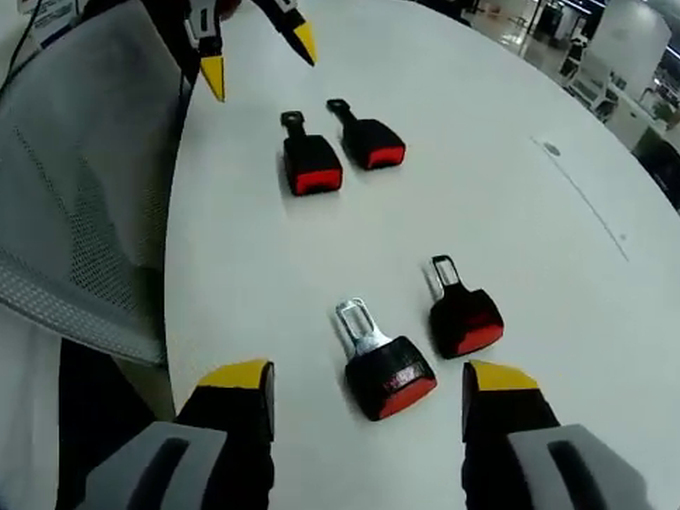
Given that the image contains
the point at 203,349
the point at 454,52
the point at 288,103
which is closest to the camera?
the point at 203,349

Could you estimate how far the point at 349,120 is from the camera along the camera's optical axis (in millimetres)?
353

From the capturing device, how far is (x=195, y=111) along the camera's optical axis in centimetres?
36.1

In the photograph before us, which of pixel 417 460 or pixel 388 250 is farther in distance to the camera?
pixel 388 250

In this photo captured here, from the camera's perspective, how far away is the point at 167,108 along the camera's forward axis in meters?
0.337

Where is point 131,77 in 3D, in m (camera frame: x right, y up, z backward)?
(-0.255, 0.207, -0.245)

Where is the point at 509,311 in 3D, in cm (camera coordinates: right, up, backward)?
(15.9, -5.5, -24.8)

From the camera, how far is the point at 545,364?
218 millimetres

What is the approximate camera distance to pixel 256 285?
0.233m

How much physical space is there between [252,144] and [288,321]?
0.224 m

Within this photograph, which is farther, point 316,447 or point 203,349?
point 203,349

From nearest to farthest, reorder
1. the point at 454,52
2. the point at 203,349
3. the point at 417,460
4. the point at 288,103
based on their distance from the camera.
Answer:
the point at 417,460 → the point at 203,349 → the point at 288,103 → the point at 454,52

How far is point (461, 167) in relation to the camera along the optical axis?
0.365 metres

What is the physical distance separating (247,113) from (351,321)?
1.048ft

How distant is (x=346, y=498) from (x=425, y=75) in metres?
0.697

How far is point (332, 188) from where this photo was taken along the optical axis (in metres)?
0.294

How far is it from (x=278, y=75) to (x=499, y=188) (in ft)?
1.334

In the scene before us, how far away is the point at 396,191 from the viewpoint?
0.317 meters

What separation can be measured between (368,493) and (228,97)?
502 millimetres

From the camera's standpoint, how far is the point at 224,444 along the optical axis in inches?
2.33

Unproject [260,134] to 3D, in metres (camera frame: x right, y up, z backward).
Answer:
(-0.101, 0.151, -0.345)

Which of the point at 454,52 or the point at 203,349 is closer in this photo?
the point at 203,349

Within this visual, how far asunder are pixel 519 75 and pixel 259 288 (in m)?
0.986
